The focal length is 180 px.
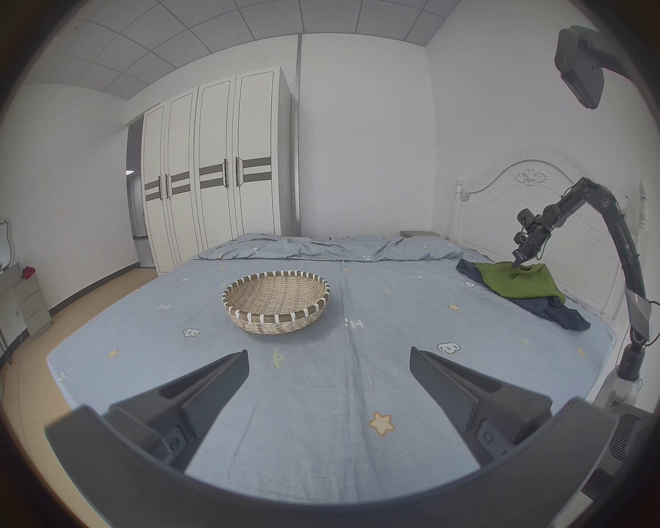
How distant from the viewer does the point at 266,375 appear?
0.28 metres

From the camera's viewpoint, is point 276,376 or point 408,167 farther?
point 408,167

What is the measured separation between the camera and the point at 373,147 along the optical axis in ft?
5.43

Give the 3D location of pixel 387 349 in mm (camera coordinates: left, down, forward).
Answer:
(-120, 179, 343)

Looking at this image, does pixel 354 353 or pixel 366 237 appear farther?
pixel 366 237

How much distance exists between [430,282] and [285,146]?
63.73 inches

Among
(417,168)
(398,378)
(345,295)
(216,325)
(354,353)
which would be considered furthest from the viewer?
(417,168)

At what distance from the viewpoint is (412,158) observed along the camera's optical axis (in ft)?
5.52

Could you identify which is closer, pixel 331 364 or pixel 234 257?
pixel 331 364

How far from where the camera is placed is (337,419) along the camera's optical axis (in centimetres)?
20.7

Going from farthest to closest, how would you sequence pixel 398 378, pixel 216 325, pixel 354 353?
pixel 216 325, pixel 354 353, pixel 398 378

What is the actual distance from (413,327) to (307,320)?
25.9 centimetres

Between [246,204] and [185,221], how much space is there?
2.203ft

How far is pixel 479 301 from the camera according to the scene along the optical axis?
0.49 meters

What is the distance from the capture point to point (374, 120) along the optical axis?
155.4 cm

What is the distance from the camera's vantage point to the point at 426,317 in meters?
0.44

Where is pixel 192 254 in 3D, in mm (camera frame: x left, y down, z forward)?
(1348, -94, 1479)

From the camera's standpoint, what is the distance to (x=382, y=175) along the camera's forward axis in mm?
1752

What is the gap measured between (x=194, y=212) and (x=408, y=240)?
1.77 m

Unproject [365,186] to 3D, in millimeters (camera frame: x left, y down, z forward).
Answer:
(-375, -834, 1790)

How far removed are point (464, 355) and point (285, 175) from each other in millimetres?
1744

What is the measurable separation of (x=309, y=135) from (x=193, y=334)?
6.474 feet

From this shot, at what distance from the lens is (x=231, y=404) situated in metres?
0.21
